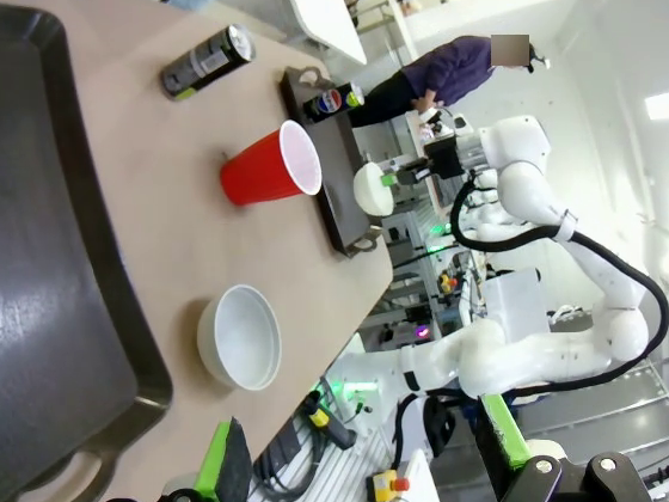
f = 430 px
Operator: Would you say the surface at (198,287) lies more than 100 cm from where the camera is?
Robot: no
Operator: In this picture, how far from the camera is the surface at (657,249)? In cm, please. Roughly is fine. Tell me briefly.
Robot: About 335 cm.
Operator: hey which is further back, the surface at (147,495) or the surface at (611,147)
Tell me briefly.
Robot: The surface at (611,147).
